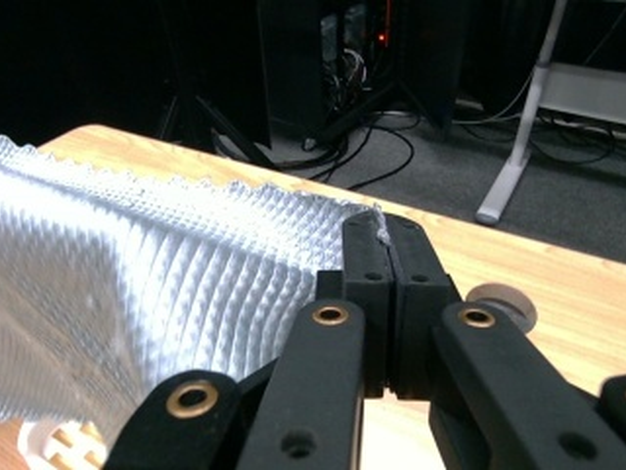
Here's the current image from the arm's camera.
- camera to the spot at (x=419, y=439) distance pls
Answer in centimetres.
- Somewhere near 23.4 cm.
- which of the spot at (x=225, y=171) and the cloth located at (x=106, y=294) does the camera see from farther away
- That would be the spot at (x=225, y=171).
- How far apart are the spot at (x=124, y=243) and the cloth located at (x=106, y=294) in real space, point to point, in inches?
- 0.6 in
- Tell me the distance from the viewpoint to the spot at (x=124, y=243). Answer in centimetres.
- Approximately 13.3 cm.
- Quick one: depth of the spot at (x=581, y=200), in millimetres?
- Around 1319 mm.
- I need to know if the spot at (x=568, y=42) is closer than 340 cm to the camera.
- Yes
